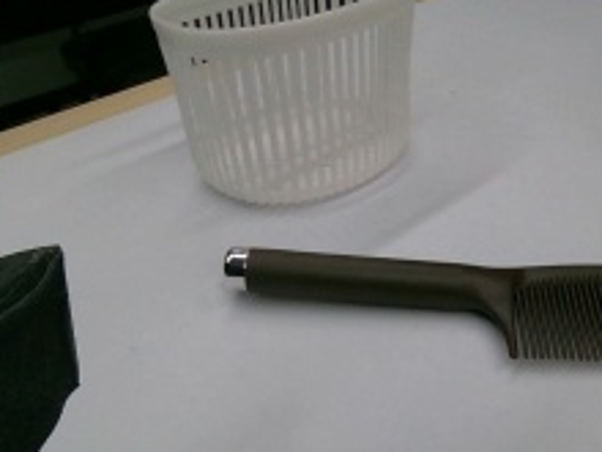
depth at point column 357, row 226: 11.4in.
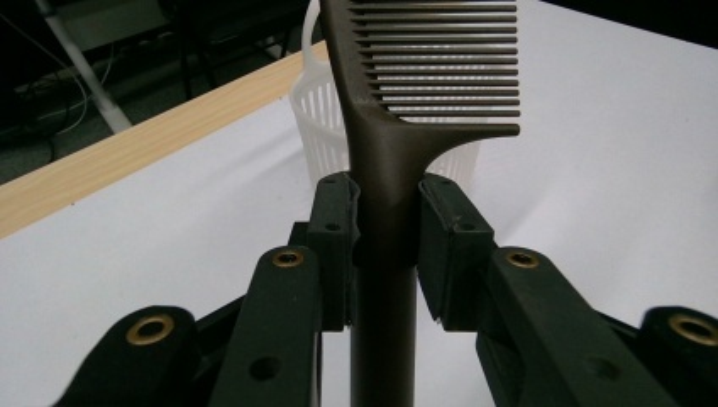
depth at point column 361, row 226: 3.9in.
